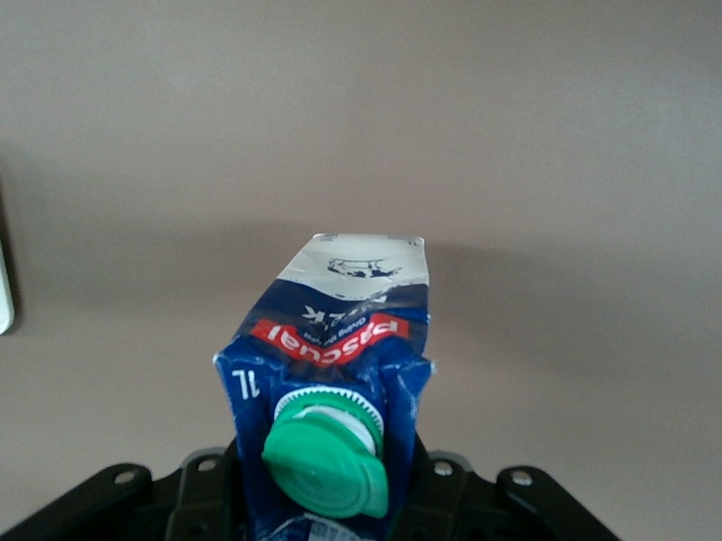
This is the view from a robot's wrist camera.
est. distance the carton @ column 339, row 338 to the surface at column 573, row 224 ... 15.0 inches
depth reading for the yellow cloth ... not in frame
